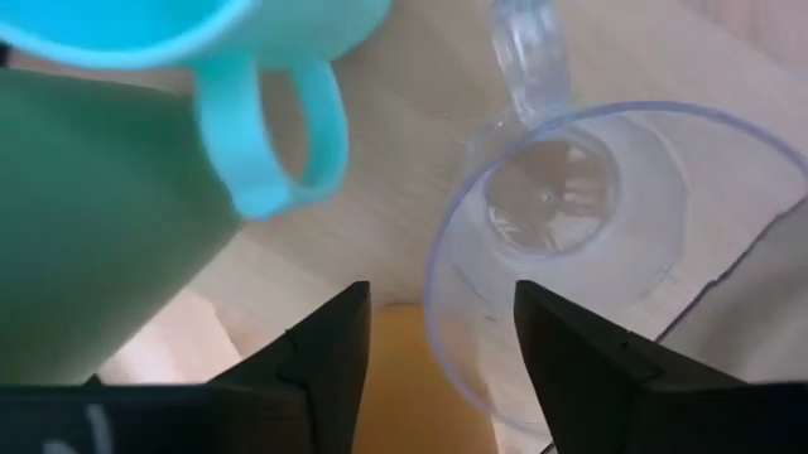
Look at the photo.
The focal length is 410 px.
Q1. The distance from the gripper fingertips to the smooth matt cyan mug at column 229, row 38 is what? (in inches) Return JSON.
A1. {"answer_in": 3.1}

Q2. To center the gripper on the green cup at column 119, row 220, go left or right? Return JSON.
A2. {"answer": "left"}

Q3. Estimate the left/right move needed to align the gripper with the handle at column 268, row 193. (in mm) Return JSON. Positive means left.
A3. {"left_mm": 43}

